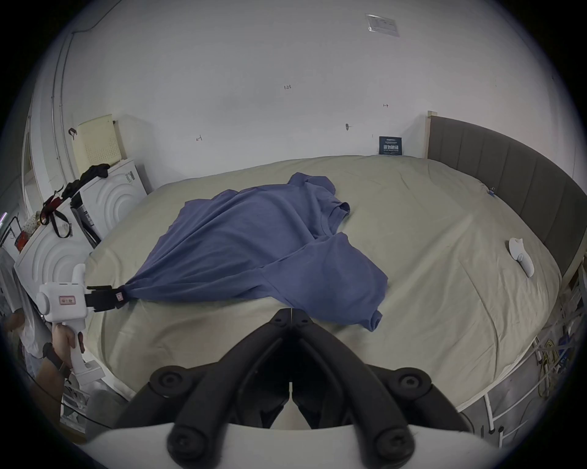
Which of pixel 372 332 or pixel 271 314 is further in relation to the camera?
pixel 271 314

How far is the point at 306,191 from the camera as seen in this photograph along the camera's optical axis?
1.679 ft

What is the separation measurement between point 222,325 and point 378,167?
84.9cm

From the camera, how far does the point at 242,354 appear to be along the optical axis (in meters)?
0.060

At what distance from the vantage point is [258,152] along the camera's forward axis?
1036 millimetres

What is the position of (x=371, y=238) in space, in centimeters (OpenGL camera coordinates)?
(17.2, -0.7, -35.7)

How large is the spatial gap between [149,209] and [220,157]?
58.2 centimetres

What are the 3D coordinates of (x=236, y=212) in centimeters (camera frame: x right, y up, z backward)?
(-16.8, 6.5, -49.0)

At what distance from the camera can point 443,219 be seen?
14.33 inches

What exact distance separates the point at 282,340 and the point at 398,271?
0.283m

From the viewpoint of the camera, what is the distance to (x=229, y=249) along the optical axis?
373 millimetres

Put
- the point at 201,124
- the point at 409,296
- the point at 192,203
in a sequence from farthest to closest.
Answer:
the point at 201,124, the point at 192,203, the point at 409,296

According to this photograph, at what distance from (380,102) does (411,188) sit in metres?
0.735

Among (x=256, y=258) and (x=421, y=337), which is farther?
(x=256, y=258)

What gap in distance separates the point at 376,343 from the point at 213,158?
1282mm

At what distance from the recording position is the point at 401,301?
0.763 feet

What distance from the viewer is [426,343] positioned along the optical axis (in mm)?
168

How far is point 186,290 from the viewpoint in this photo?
0.942 feet

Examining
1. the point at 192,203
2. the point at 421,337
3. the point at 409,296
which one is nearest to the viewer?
the point at 421,337

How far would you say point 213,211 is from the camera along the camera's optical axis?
1.712 ft

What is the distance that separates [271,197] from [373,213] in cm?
30.6

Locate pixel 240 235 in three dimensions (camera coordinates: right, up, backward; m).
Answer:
(-0.125, -0.001, -0.397)
